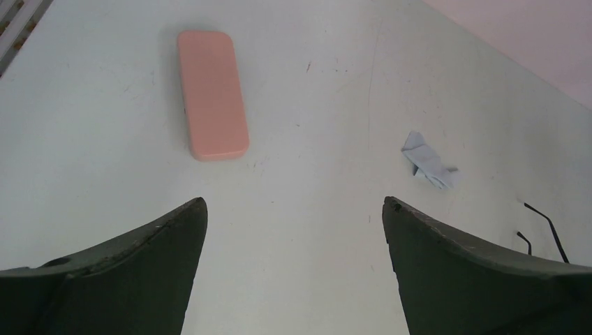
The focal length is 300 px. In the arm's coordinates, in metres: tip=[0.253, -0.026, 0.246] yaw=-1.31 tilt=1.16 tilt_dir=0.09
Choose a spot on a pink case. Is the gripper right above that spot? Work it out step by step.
Pink case: pixel (212, 97)
Going straight down, the gripper lands at: (222, 228)
Gap right in the picture ≈ -0.025 m
Gap up in the picture ≈ 0.153 m
Picture right, in the arm's axes = (cos(yaw), sin(yaw)) = (cos(-1.31), sin(-1.31)) = (0.258, -0.966)
Picture up, in the arm's axes = (-sin(yaw), cos(yaw)) = (0.966, 0.258)
Move = gap right × picture right + gap up × picture up = -0.025 × (0.258, -0.966) + 0.153 × (0.966, 0.258) = (0.141, 0.064) m
Goal = tip + move = (0.253, -0.026) + (0.141, 0.064) = (0.394, 0.038) m
Distance to move = √(0.141² + 0.064²) = 0.155 m
Lined up (within 0.02 m)? 0.155 ≥ 0.02, so no
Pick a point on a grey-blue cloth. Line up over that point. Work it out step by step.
Grey-blue cloth: pixel (420, 153)
Going straight down, the gripper lands at: (222, 228)
Gap right in the picture ≈ 0.317 m
Gap up in the picture ≈ 0.128 m
Picture right, in the arm's axes = (cos(yaw), sin(yaw)) = (cos(-1.31), sin(-1.31)) = (0.258, -0.966)
Picture up, in the arm's axes = (-sin(yaw), cos(yaw)) = (0.966, 0.258)
Move = gap right × picture right + gap up × picture up = 0.317 × (0.258, -0.966) + 0.128 × (0.966, 0.258) = (0.205, -0.273) m
Goal = tip + move = (0.253, -0.026) + (0.205, -0.273) = (0.458, -0.299) m
Distance to move = √(0.205² + (-0.273)²) = 0.341 m
Lined up to begin with (within 0.02 m)? 0.341 ≥ 0.02, so no
